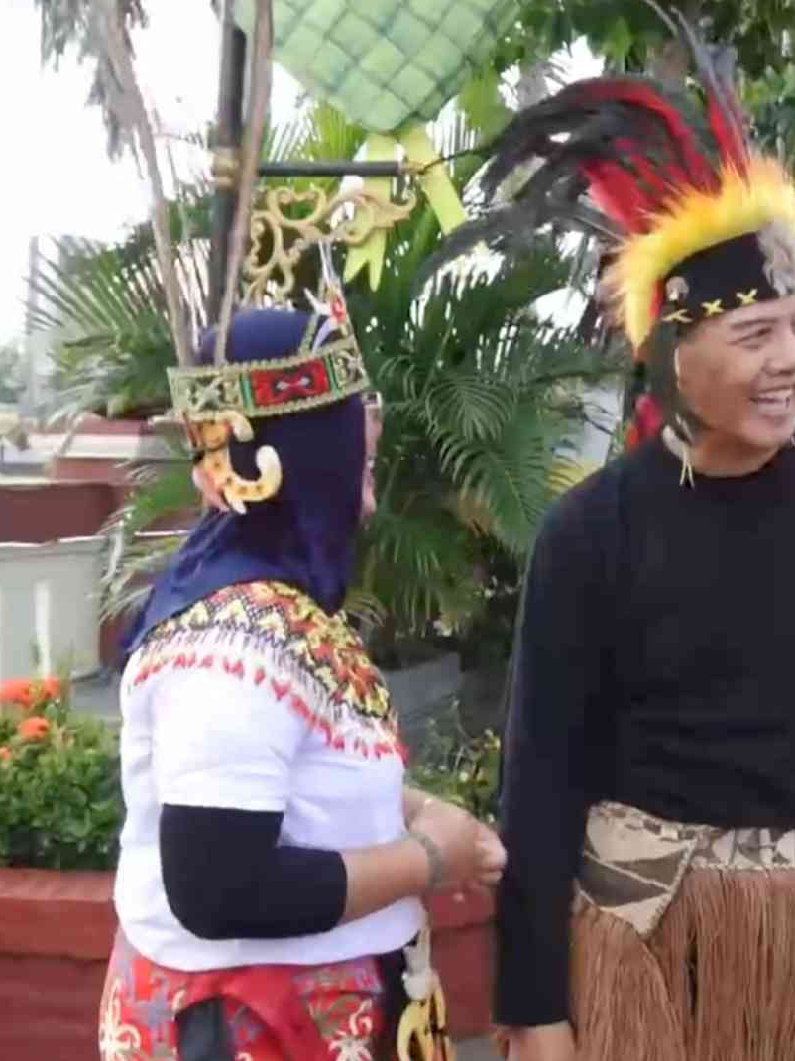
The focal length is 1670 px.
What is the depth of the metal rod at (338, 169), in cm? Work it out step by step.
Endpoints: (258, 170), (402, 170)
Actual size ≈ 17.2 cm
Size in pixels = 402 - 258 = 144 px
Depth = focal length · actual size / size in pixels = 1670 · 17.2 / 144 = 199.5 cm
